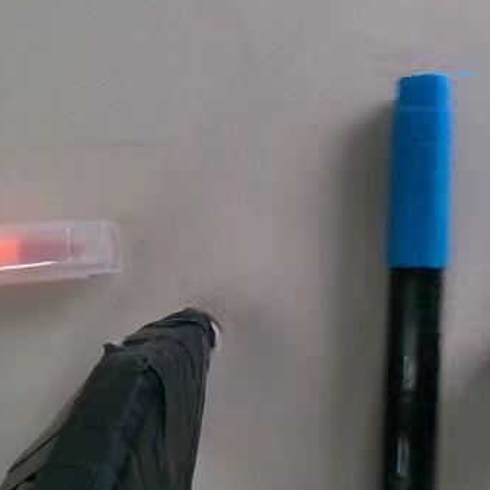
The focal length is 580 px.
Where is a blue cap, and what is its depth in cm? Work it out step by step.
Location: (420, 183)
Edge pixels: (418, 266), (423, 74)
Apparent span = sqrt((423 - 418)^2 + (266 - 74)^2) = 192 px
Real span: about 3.3 cm
Depth = focal length * real span / apparent span = 580 * 3.3 / 192 = 10.0 cm
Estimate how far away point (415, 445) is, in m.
0.098
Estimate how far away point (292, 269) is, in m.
0.102
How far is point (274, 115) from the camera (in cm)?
10.1
